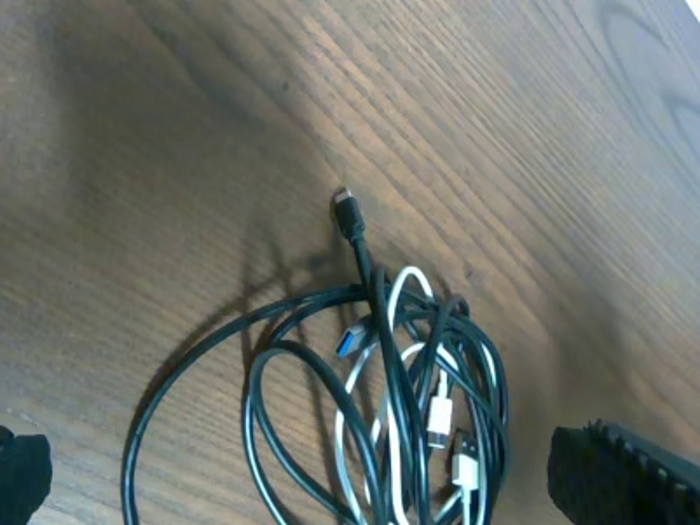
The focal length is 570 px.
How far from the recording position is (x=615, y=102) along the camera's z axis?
16.57 inches

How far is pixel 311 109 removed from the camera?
255 mm

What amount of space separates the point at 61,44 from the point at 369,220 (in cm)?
14.8

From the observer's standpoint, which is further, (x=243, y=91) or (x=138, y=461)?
(x=243, y=91)

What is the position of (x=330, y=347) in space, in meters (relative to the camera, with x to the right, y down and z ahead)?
(-0.009, 0.038, 0.254)

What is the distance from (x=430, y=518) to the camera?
257mm

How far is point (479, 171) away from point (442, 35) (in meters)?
0.077

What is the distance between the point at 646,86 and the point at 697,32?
11.9 centimetres

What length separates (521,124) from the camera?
0.350m

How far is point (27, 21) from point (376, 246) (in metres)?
0.169

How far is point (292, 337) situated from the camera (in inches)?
9.56

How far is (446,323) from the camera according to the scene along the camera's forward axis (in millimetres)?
275

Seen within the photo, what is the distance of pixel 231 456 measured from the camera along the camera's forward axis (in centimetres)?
22.2

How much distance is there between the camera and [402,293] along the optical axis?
10.54 inches

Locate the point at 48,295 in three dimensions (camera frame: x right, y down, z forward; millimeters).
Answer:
(-102, 11, 183)

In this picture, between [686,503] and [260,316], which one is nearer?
[686,503]

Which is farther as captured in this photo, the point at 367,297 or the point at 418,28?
the point at 418,28
